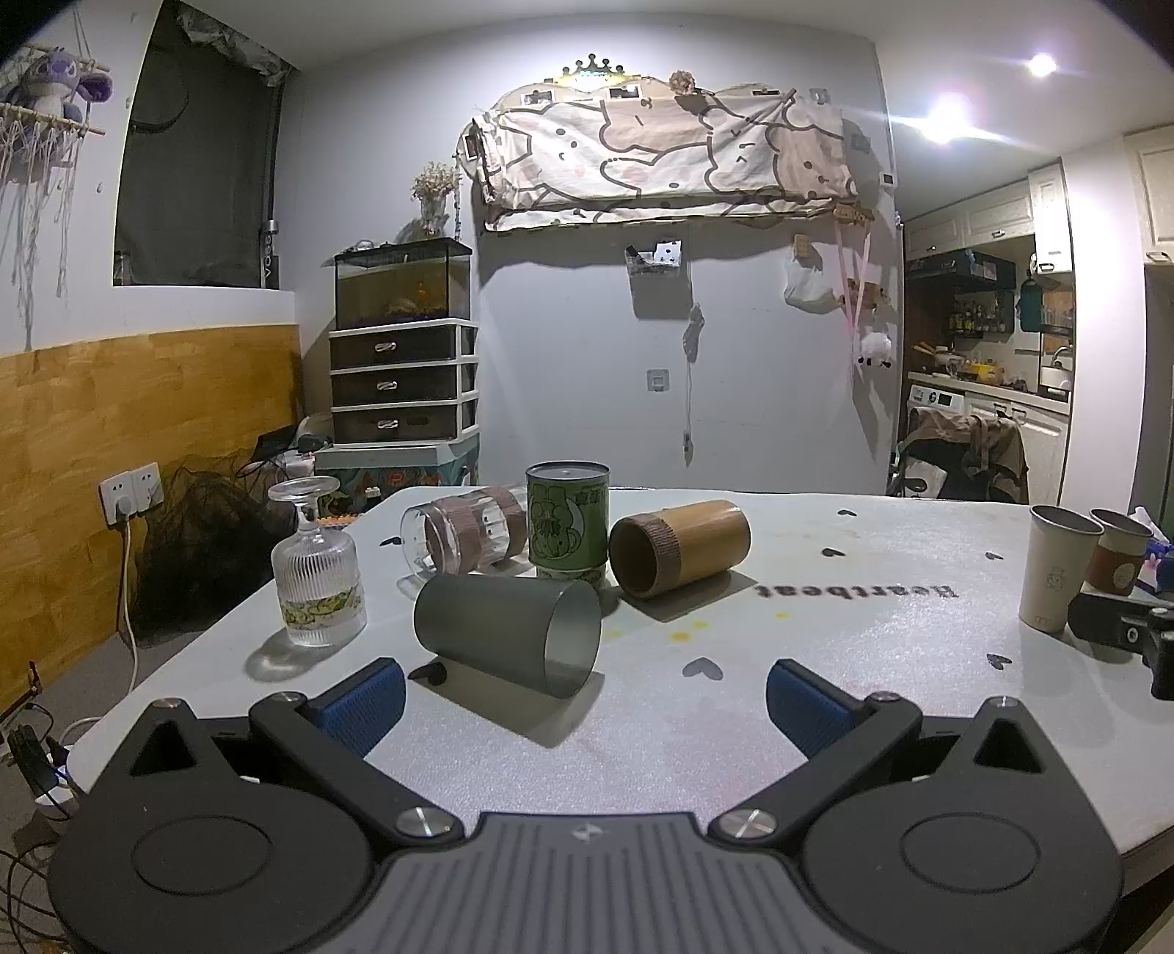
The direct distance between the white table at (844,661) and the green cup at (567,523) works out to 0.247 m.
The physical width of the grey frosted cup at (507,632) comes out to 0.066 m.
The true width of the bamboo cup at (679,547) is 0.067 m.
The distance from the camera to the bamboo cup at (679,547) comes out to 0.449 m.
